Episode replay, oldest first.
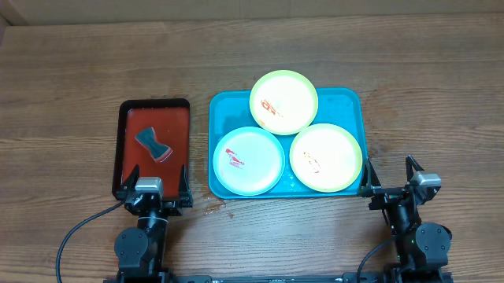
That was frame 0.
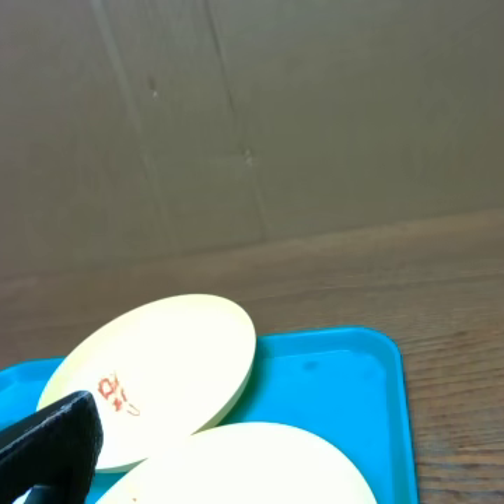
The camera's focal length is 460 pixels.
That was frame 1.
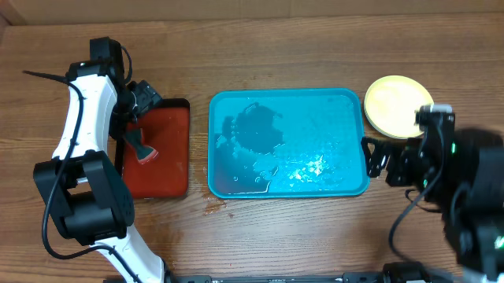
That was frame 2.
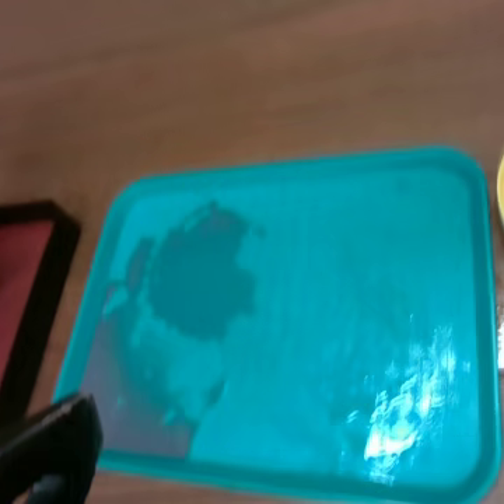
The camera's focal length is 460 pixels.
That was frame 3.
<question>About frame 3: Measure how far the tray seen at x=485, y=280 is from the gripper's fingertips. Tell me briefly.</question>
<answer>The separation between the fingertips and the tray seen at x=485, y=280 measures 310mm.</answer>
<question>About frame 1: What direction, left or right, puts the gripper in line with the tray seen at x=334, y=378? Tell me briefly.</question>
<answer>Relative to the end effector, the tray seen at x=334, y=378 falls on the right.</answer>
